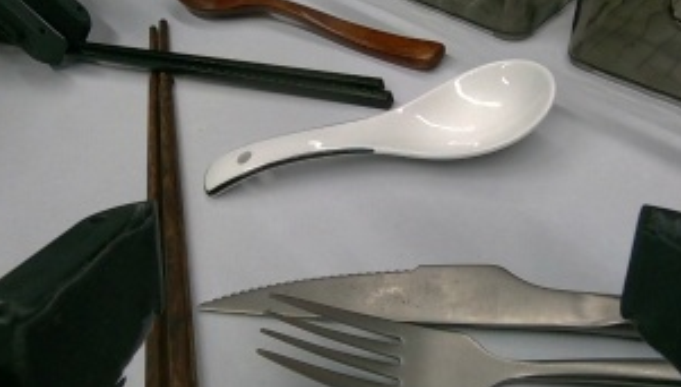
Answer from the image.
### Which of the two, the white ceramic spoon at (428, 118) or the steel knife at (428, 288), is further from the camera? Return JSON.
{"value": "white ceramic spoon"}

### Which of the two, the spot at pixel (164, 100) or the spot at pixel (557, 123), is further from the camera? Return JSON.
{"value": "spot at pixel (164, 100)"}

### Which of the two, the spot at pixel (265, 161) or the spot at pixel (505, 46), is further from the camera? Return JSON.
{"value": "spot at pixel (505, 46)"}

